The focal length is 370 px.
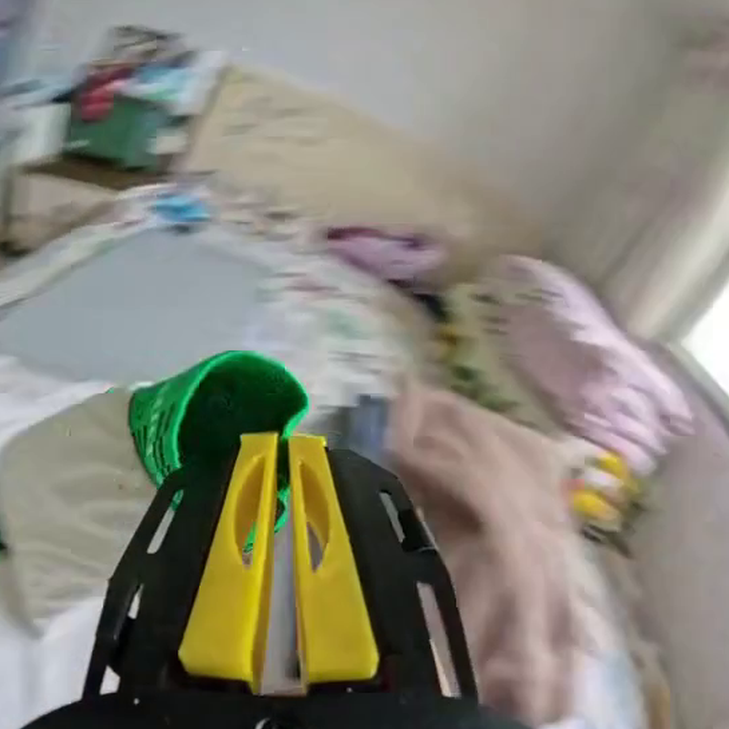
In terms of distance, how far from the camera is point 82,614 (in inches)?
10.64

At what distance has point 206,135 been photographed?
1.975 metres

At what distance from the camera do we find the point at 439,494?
391 millimetres

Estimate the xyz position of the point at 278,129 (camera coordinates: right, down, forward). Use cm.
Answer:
(-43.3, -144.0, 204.0)

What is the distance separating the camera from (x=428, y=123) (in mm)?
2105

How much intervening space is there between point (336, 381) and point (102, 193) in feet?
4.975

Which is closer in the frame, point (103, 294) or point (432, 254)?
point (103, 294)

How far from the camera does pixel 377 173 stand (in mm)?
2222

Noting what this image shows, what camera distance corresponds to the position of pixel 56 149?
1.502 meters

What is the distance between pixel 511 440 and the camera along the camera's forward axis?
487 millimetres

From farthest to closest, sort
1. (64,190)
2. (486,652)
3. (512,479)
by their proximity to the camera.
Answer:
(64,190)
(512,479)
(486,652)

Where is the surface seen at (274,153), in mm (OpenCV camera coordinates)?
(-473, -1304, 2097)

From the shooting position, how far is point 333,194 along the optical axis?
225.7 centimetres

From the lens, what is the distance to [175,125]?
1.803 meters

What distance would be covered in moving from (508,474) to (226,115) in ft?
7.965

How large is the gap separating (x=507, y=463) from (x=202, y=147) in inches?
94.88

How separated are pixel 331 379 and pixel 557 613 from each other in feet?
2.750

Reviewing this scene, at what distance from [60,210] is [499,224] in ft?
8.469

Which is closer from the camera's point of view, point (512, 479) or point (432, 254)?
point (512, 479)

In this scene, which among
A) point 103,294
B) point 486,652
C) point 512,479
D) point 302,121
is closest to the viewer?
point 486,652

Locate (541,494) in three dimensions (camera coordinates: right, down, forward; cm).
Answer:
(24.3, 15.9, 46.1)

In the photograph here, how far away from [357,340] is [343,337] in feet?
0.248
